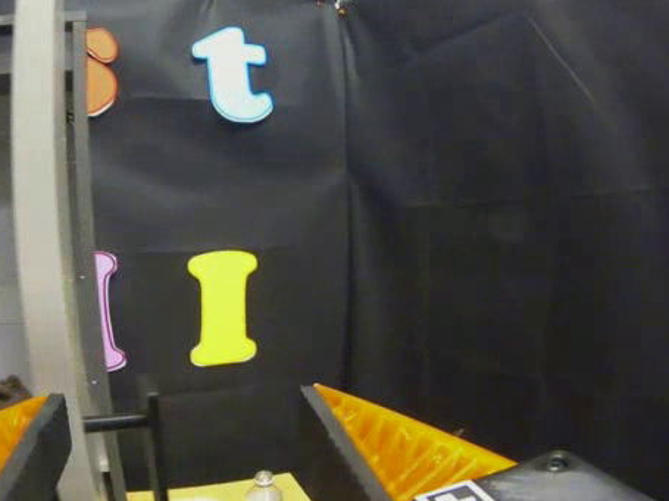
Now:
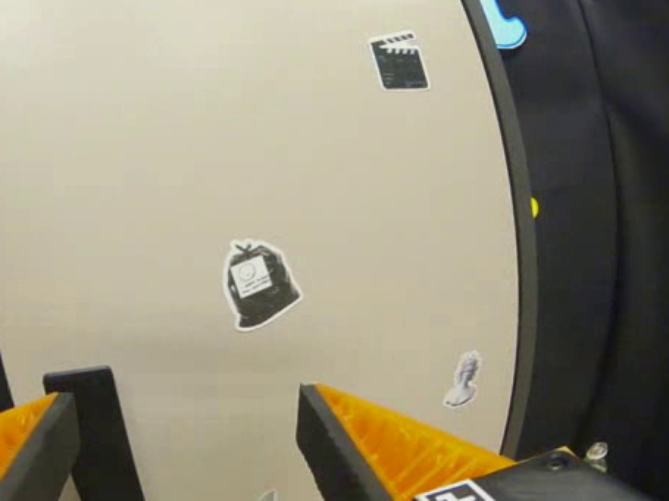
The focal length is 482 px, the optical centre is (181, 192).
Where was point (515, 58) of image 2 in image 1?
[251, 130]
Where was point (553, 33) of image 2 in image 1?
[307, 107]
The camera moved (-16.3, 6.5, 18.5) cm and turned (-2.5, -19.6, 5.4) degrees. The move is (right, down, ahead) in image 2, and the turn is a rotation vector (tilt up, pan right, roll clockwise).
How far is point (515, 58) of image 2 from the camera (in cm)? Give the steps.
Match in image 1: (251, 130)
Lens distortion: too large to triangulate
Estimated depth ≈ 72.4 cm
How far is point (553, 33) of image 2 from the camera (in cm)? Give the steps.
Match in image 1: (307, 107)
Lens distortion: too large to triangulate
Estimated depth ≈ 71.2 cm
